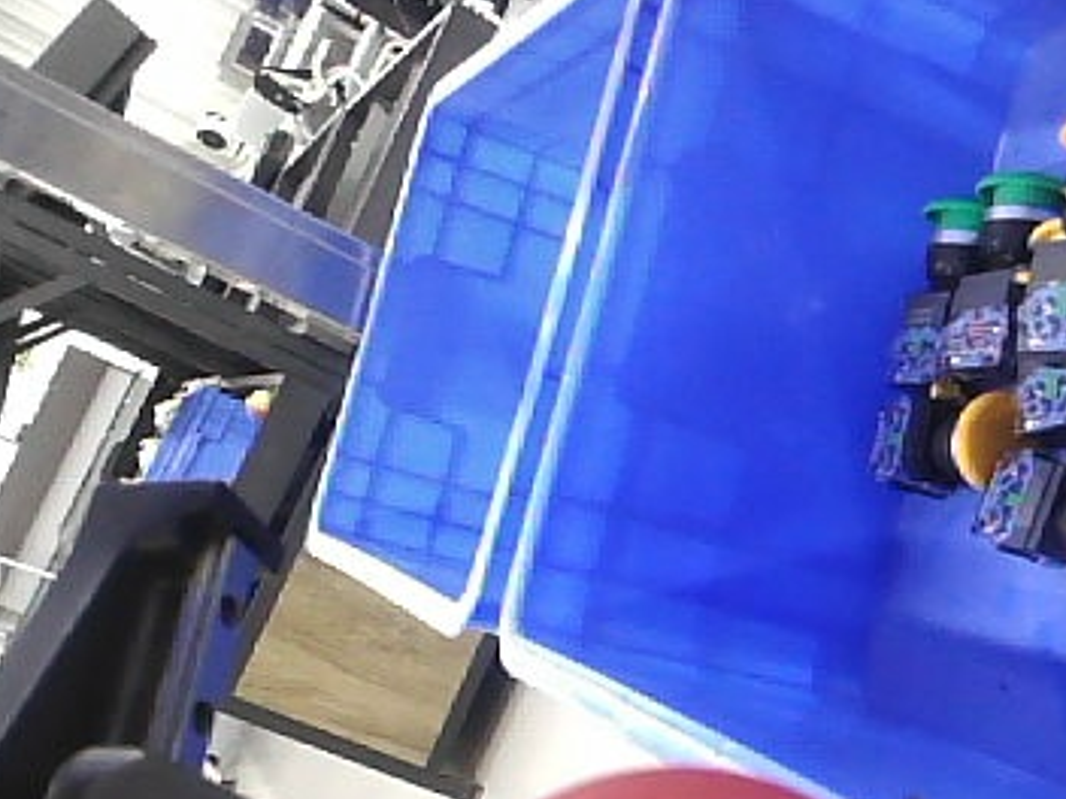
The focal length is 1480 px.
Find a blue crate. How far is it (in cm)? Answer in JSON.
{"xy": [446, 419], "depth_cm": 100.2}
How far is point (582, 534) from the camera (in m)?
0.59
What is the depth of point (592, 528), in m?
0.59
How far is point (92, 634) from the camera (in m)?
0.17
